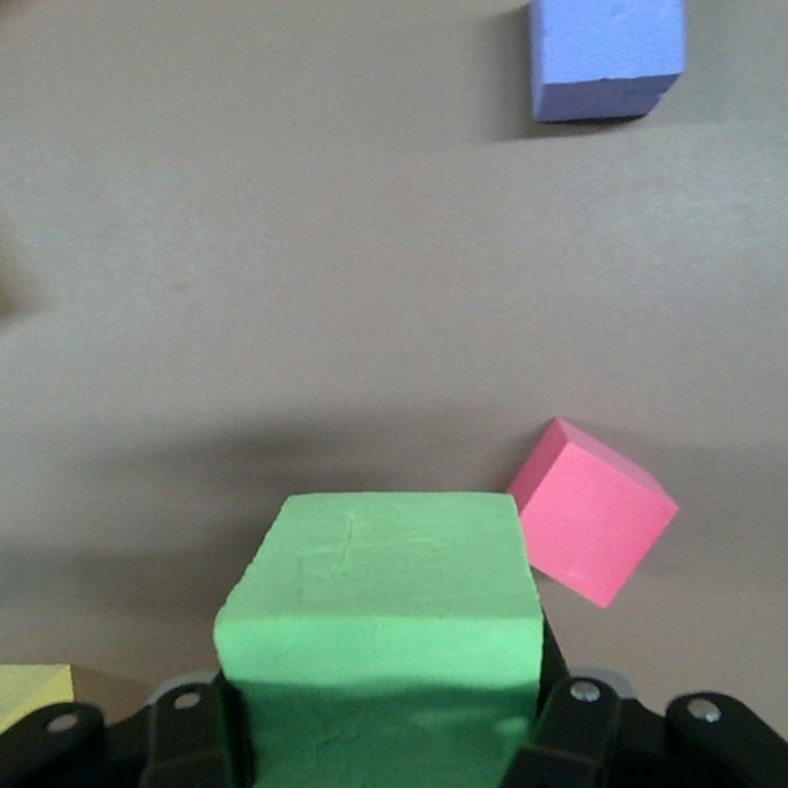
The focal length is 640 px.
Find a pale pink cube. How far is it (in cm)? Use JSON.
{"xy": [593, 509], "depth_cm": 28.9}
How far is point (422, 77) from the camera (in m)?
0.325
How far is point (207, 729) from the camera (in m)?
0.101
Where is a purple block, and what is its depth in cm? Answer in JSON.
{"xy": [608, 56], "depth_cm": 26.1}
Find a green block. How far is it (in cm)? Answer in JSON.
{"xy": [381, 624], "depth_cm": 11.2}
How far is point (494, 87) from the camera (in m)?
0.323
